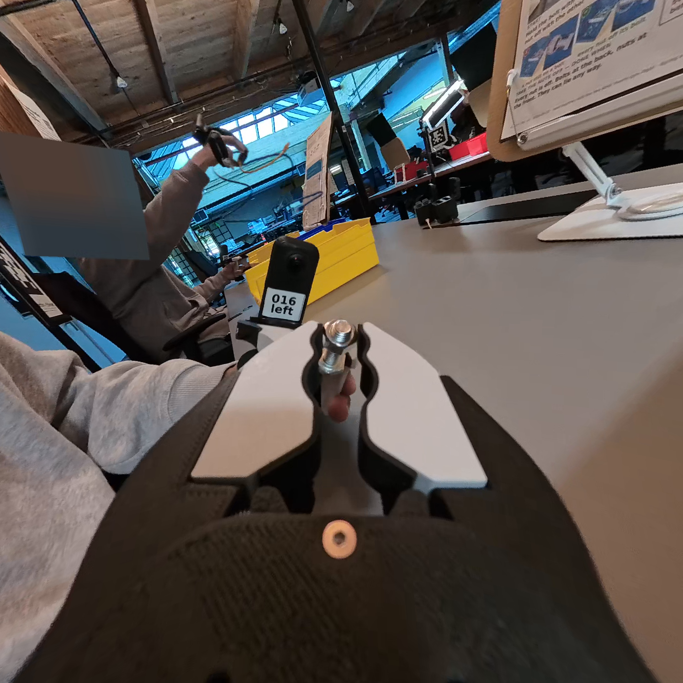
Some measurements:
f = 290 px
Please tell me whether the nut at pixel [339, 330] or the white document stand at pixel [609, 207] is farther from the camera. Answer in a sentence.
For the nut at pixel [339, 330] versus the white document stand at pixel [609, 207], the deeper object is the white document stand.

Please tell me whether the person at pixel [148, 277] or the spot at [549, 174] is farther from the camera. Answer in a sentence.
For the person at pixel [148, 277] versus the spot at [549, 174], the deeper object is the spot at [549, 174].

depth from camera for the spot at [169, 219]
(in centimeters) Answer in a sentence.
Along the camera's viewing axis, the spot at [169, 219] is 86.4 centimeters out.

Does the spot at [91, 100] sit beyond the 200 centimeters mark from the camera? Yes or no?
yes

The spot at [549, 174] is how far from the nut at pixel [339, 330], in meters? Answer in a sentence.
Between the nut at pixel [339, 330] and the spot at [549, 174], the distance is 2.827 meters.

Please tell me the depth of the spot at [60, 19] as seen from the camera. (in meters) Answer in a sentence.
The range from the camera to the spot at [60, 19] is 2.838 meters.

